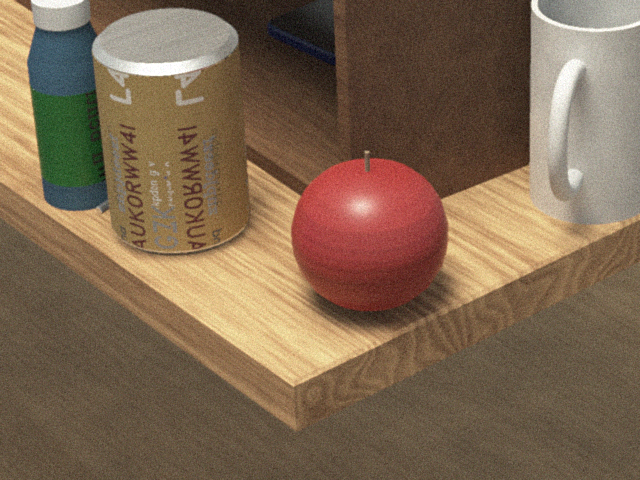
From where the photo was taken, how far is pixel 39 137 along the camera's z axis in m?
1.10

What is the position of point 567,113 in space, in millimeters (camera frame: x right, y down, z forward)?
(122, -62, 1015)

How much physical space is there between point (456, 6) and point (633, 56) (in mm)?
95

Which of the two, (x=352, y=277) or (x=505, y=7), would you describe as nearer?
(x=352, y=277)

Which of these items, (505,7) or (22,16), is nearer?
(505,7)

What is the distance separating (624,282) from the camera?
2.18 m

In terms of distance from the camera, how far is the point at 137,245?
1.07m

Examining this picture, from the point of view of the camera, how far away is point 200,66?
1.02m

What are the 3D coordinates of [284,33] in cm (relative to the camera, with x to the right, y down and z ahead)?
(-2.2, -12.6, 125.7)

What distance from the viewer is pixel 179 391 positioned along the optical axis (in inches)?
80.38

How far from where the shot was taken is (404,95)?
1062mm

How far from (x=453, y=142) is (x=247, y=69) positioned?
18.5 centimetres

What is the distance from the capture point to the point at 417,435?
6.436 feet

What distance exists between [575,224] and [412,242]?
137mm

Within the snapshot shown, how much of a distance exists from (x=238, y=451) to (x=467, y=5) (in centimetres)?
95.8

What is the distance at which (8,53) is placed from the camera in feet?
4.23

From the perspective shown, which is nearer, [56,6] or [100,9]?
[56,6]

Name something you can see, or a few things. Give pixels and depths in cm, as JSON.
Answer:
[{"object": "mug", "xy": [585, 109], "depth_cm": 104.5}]
